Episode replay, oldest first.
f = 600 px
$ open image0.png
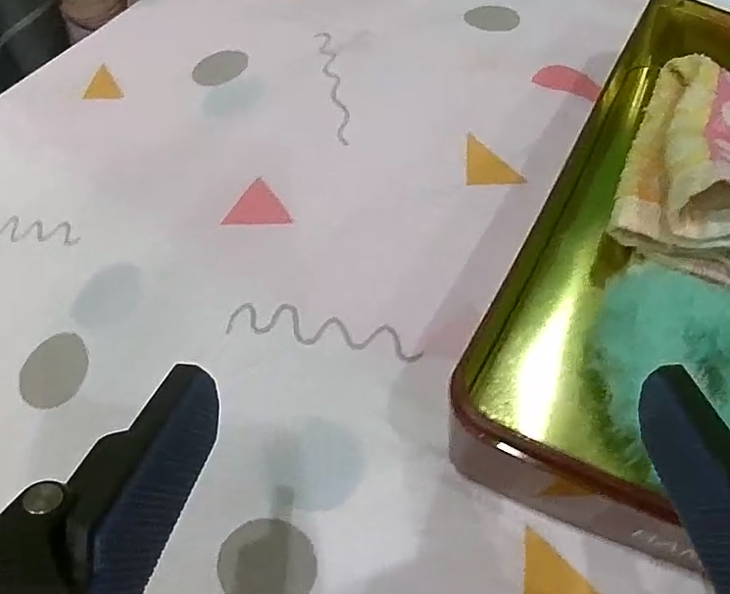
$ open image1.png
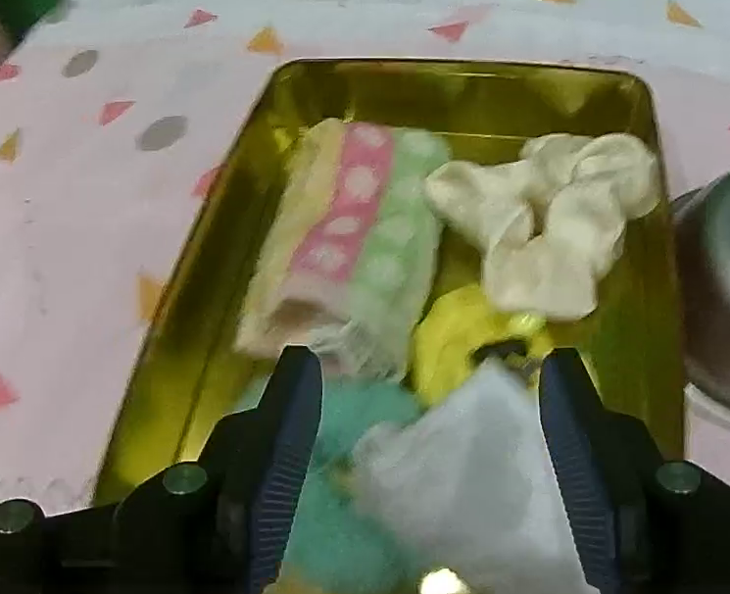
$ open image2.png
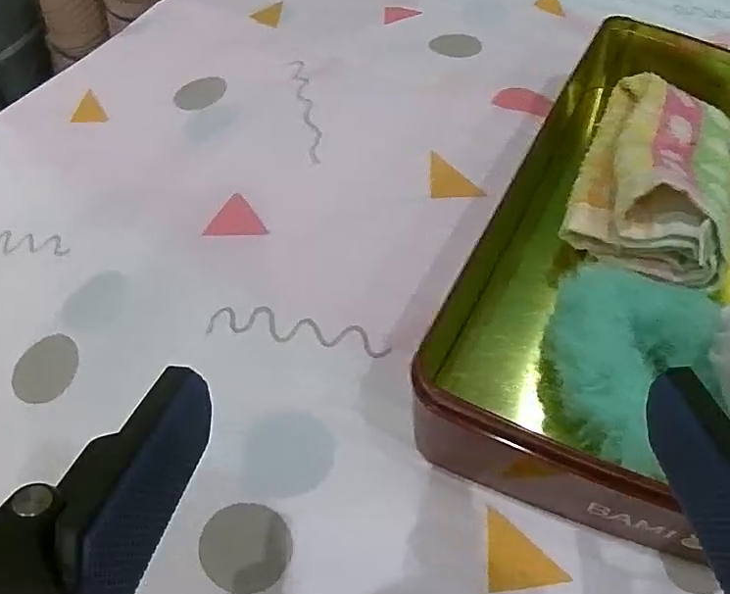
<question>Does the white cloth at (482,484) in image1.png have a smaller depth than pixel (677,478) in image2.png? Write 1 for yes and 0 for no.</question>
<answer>0</answer>
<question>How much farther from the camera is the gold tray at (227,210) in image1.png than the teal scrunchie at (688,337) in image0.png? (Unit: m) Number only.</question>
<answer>0.070</answer>
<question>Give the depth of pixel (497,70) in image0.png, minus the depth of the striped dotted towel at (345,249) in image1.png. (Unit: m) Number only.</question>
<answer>0.064</answer>
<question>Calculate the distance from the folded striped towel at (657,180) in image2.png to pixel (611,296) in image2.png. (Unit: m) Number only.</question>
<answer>0.044</answer>
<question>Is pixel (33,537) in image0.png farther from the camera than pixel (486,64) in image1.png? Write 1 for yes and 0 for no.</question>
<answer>0</answer>
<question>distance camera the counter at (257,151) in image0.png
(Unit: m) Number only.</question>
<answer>0.263</answer>
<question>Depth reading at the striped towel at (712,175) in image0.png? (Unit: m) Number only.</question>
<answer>0.169</answer>
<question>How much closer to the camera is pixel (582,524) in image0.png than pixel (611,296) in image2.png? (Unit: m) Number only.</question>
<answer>0.034</answer>
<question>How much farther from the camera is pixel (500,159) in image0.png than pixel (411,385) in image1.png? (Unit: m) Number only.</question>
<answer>0.040</answer>
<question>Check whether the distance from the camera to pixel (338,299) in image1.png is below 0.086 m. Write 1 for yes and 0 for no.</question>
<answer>0</answer>
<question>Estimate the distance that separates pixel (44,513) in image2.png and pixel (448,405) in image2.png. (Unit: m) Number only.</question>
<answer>0.112</answer>
